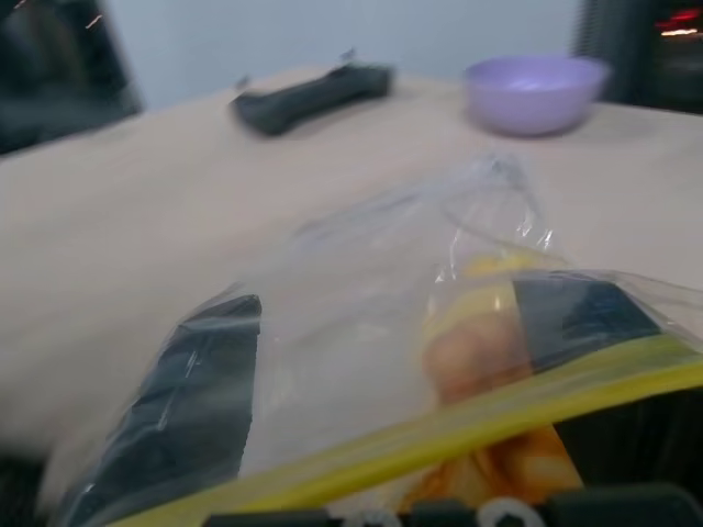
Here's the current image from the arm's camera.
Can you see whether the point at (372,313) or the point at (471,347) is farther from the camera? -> the point at (372,313)
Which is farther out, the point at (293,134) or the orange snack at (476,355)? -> the point at (293,134)
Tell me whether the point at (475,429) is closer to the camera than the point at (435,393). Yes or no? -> yes
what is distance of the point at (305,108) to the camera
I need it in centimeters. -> approximately 48.7 cm
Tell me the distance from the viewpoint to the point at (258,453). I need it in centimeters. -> approximately 12.9 cm
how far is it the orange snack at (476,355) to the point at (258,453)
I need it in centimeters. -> approximately 7.2 cm
